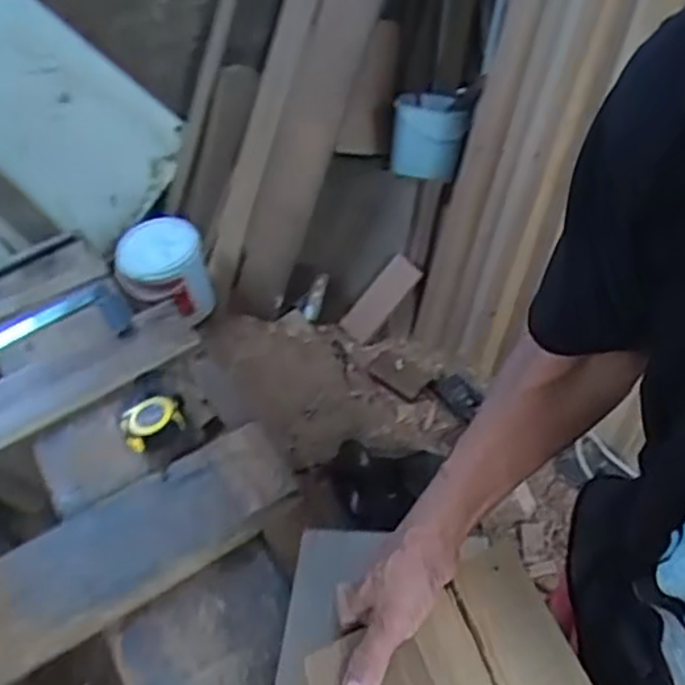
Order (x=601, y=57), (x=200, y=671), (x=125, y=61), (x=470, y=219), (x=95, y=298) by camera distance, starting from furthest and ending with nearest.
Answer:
(x=125, y=61), (x=470, y=219), (x=601, y=57), (x=95, y=298), (x=200, y=671)

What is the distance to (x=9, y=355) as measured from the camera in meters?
1.059

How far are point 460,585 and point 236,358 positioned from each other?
1.182m

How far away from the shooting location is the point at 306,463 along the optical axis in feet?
5.547

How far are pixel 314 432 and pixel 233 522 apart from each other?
33.13 inches

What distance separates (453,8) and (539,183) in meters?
0.937

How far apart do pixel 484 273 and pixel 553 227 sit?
23.0cm

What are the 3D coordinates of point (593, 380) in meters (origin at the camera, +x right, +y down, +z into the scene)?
(0.178, 0.027, 0.535)

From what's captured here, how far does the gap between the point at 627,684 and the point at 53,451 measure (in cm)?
69.8

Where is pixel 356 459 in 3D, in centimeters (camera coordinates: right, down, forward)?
(2.8, 22.4, 149.0)

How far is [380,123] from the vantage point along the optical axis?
6.395 ft

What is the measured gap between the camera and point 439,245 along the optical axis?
5.848 feet

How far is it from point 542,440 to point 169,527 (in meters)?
0.458

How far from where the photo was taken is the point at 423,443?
1.663m

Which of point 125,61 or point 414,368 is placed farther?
point 125,61

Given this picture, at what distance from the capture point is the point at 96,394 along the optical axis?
1.002 meters

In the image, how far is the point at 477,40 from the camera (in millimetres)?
2255

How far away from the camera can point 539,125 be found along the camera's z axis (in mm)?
1528

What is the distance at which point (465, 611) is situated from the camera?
601mm

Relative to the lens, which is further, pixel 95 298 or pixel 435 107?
pixel 435 107

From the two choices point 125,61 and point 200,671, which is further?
point 125,61

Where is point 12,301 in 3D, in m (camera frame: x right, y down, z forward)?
(-0.476, -0.061, 1.128)

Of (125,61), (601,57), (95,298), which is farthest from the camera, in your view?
(125,61)
